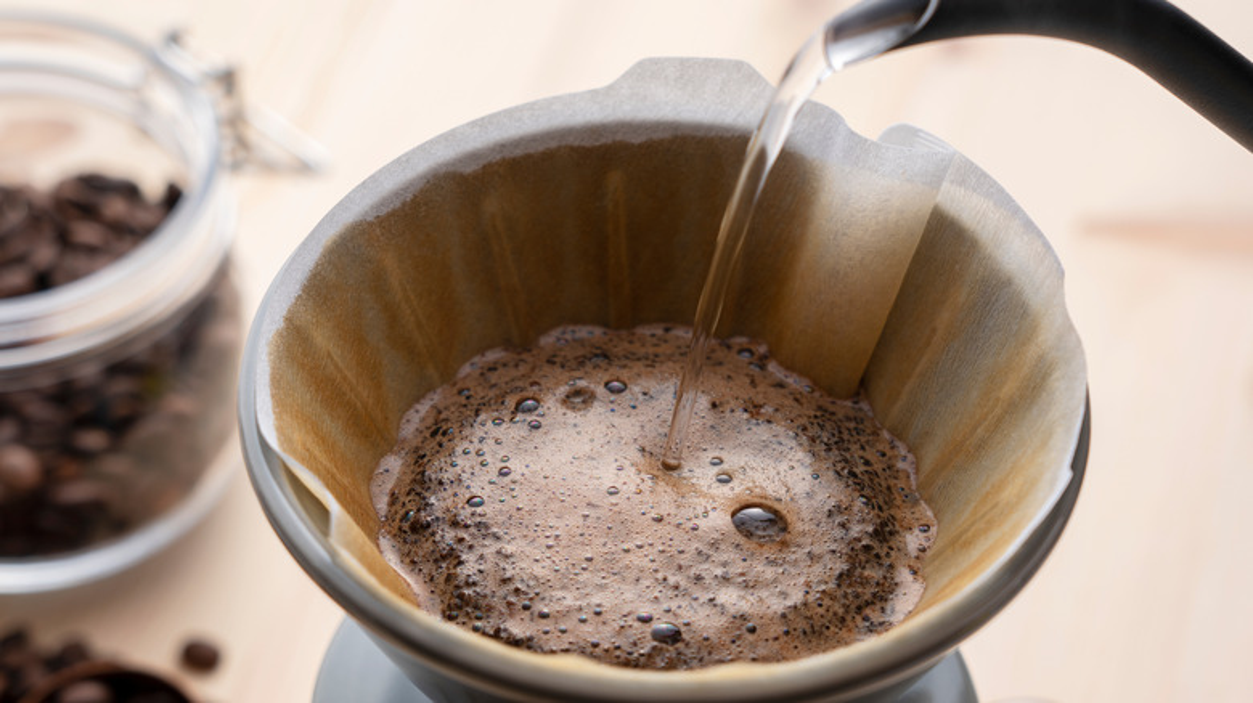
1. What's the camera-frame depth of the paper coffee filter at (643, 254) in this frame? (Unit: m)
0.30 m.
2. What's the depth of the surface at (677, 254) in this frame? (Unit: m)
0.30 m.
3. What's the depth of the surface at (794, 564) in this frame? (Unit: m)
0.27 m.
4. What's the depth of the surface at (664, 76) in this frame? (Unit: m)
0.29 m.
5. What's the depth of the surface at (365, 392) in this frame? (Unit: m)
0.28 m.
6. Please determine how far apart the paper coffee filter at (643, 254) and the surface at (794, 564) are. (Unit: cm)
6 cm.
